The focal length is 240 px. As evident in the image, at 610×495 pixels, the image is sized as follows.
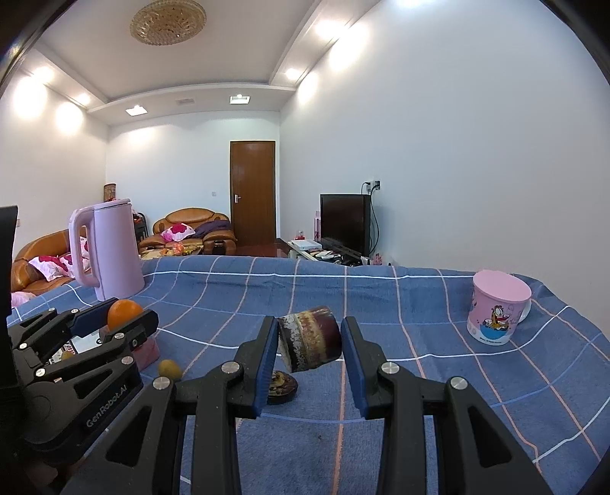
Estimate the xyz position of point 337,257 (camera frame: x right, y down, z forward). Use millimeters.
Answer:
(245, -34, 1879)

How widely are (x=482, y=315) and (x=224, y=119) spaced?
15.621 ft

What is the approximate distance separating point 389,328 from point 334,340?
0.242m

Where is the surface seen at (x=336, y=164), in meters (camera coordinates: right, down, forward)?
(0.283, -0.966, 2.170)

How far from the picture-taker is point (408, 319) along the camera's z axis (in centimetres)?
34.1

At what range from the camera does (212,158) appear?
3769mm

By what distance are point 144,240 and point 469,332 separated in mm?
3819

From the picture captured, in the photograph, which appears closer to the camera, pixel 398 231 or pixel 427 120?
pixel 427 120

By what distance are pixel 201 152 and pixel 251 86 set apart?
5.102 feet

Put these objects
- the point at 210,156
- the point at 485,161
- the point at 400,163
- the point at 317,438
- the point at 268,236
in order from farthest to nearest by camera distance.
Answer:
the point at 268,236 > the point at 210,156 > the point at 400,163 > the point at 485,161 > the point at 317,438

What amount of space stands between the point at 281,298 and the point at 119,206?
1.306 feet

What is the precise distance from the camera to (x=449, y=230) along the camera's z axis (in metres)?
1.068

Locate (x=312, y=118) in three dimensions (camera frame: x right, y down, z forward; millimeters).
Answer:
(58, -1815, 2562)

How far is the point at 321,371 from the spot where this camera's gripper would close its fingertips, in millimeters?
141

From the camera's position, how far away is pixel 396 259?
4.986 ft

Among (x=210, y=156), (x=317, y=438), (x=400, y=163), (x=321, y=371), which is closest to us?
(x=317, y=438)

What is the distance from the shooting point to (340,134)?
6.549 feet

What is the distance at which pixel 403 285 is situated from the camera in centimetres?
37.1

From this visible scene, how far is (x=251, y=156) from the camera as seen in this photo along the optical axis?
4026 mm

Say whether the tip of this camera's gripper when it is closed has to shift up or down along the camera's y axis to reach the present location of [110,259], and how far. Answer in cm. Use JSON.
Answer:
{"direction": "up", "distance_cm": 4.2}

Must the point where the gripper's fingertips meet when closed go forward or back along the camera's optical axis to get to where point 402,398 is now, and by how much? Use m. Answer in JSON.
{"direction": "back", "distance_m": 0.071}

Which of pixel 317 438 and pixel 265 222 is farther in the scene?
pixel 265 222

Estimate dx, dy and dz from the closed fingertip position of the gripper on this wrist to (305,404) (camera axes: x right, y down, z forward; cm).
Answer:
(-0.3, 9.8, 6.3)

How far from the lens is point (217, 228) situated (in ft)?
11.274

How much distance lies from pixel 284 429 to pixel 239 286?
29.3cm

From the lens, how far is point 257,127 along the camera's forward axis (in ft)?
12.834
